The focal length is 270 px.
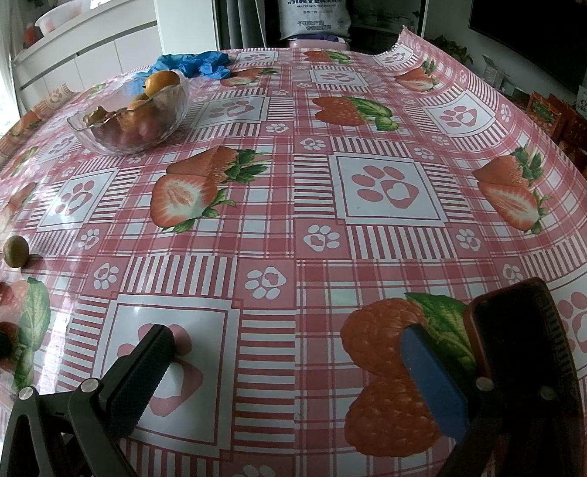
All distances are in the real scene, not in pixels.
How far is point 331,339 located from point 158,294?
9.0 cm

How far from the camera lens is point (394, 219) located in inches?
6.27

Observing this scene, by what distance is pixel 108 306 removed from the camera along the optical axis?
0.119 meters

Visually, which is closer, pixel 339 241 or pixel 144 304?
pixel 144 304

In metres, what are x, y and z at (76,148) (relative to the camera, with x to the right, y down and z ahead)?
(-0.266, -0.117, 0.238)

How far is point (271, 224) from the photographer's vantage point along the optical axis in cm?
15.5

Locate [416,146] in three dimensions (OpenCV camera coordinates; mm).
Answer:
(111, -84, 215)

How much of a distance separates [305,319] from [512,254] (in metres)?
0.153

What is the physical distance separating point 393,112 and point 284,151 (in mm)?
148

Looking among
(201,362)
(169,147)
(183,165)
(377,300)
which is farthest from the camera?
(169,147)

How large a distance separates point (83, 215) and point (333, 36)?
126.8 centimetres

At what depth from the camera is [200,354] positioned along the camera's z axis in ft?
0.352

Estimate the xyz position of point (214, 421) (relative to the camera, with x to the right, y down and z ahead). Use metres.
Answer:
(-0.032, 0.075, 0.089)

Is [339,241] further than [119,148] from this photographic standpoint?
No

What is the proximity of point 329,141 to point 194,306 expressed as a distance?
0.165 metres

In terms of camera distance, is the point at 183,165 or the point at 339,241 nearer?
the point at 339,241

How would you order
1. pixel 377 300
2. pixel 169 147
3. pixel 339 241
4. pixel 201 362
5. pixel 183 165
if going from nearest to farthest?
pixel 201 362 → pixel 377 300 → pixel 339 241 → pixel 183 165 → pixel 169 147

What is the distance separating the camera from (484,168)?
0.196 m

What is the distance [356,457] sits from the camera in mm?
80

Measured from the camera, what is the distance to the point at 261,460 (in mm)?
79

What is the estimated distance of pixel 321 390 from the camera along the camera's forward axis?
0.325ft

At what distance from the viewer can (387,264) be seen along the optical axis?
139mm

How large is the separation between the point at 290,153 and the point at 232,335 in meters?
0.142
